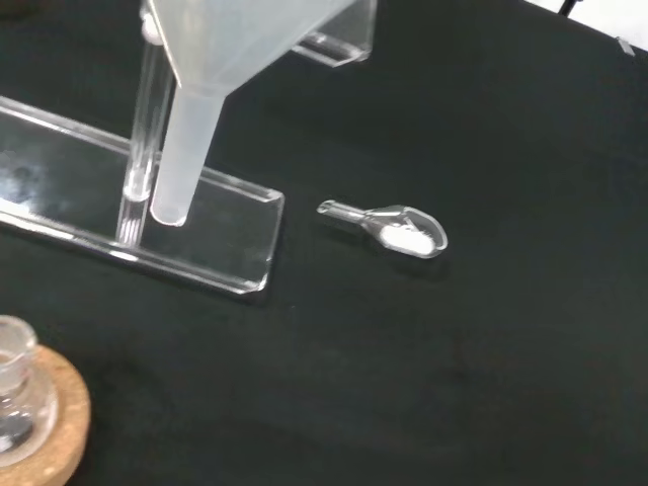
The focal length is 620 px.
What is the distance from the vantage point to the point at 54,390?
28.7 centimetres

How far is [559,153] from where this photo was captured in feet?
2.216

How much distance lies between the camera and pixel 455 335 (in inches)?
17.85

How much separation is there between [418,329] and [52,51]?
0.352 meters

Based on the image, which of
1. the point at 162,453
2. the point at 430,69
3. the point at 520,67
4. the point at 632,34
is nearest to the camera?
the point at 162,453

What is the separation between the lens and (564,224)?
0.595 meters

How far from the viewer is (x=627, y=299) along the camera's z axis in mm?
557

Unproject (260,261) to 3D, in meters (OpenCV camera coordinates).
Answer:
(-0.045, 0.012, 0.420)

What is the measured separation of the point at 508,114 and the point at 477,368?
350 millimetres

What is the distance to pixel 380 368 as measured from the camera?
0.411 metres

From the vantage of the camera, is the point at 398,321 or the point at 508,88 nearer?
the point at 398,321

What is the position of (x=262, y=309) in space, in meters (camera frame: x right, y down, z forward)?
(-0.042, 0.043, 0.405)

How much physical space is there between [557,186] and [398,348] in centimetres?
30.6

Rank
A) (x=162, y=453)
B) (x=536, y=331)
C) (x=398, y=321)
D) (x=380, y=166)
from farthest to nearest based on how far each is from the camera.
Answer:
(x=380, y=166)
(x=536, y=331)
(x=398, y=321)
(x=162, y=453)

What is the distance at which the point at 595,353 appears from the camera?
1.632 feet

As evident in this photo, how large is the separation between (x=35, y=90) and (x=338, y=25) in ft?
0.887

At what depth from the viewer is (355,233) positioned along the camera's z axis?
1.583 feet

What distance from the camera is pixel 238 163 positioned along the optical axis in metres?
0.484

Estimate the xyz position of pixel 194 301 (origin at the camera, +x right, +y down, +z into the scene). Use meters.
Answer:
(-0.083, 0.036, 0.390)

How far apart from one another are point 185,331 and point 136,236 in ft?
0.235

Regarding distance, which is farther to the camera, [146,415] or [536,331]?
[536,331]

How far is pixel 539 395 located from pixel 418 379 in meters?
0.098

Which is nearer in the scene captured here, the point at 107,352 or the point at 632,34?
the point at 107,352
